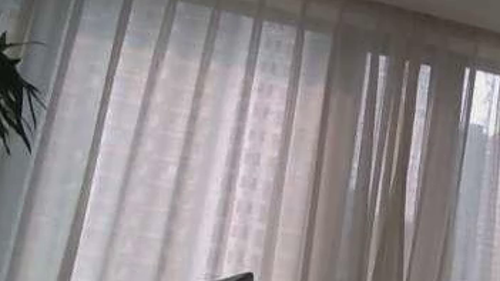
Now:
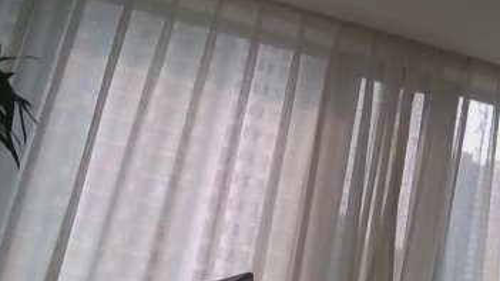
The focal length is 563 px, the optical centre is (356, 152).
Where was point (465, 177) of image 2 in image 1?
[473, 148]
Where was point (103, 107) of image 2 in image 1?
[110, 91]
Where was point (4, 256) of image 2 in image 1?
[22, 239]
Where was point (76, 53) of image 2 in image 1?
[81, 37]
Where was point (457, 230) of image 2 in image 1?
[467, 201]
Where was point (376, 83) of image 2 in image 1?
[381, 57]
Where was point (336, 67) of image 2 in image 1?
[341, 42]
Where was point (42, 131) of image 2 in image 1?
[51, 117]
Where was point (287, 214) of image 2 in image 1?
[296, 191]
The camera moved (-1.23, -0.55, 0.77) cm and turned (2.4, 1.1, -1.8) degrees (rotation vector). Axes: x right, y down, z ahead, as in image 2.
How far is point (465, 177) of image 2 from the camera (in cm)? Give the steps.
Same point in image 1: (473, 148)
Lens distortion: small
Corrected for the turn = (473, 148) rotated by (-2.4, -1.1, 1.8) degrees = (462, 175)
Parallax in x = 462 - 465 = -3 px, too small to triangulate
Depth ≈ 278.1 cm
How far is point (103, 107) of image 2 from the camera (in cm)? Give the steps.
Same point in image 1: (110, 91)
Lens distortion: small
Corrected for the turn = (110, 91) rotated by (-2.4, -1.1, 1.8) degrees = (100, 106)
Parallax in x = 100 - 103 = -3 px, too small to triangulate
Depth ≈ 234.7 cm
